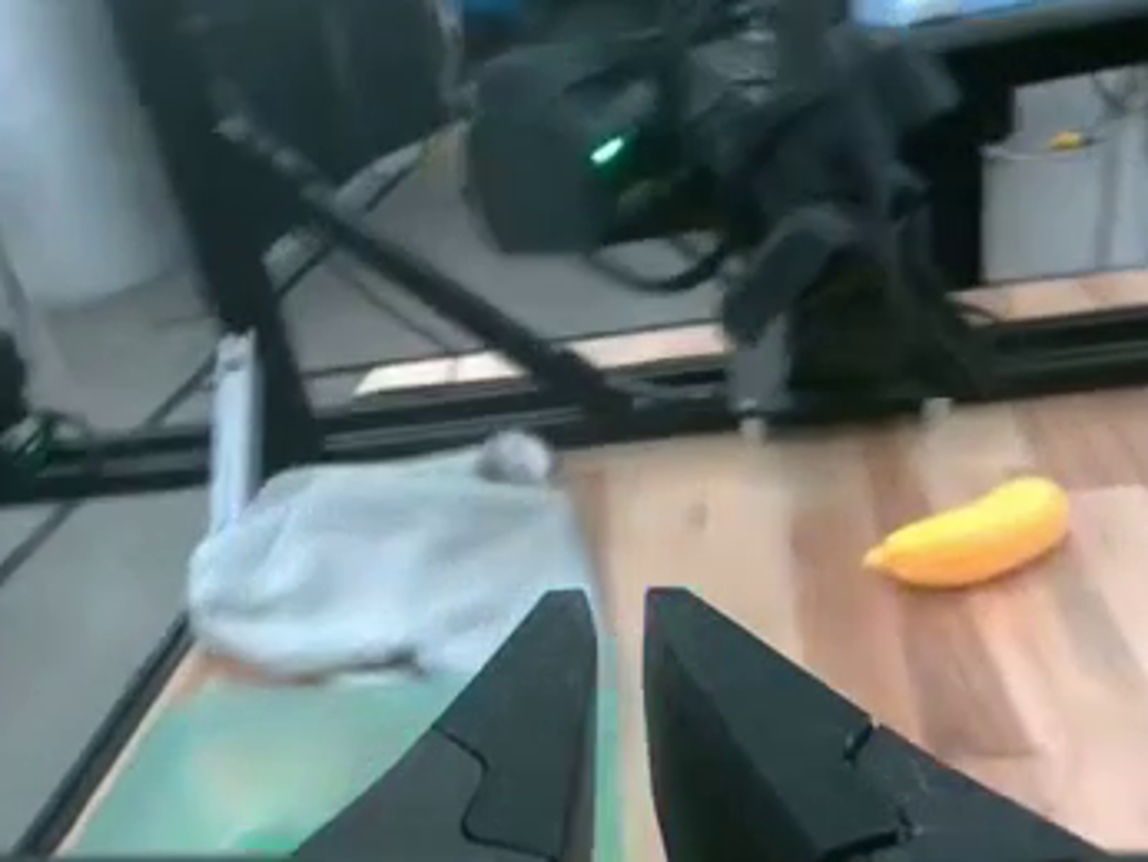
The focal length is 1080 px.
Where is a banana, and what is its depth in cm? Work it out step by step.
Location: (970, 542)
Endpoints: (892, 576), (1066, 502)
Span in pixels = sqrt((1066 - 892)^2 + (576 - 502)^2) = 189 px
Physical span ≈ 9.2 cm
Depth = focal length * physical span / span in pixels = 1080 * 9.2 / 189 = 52.6 cm
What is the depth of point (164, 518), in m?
2.66
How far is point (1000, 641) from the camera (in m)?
0.46
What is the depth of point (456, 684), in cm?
43.1
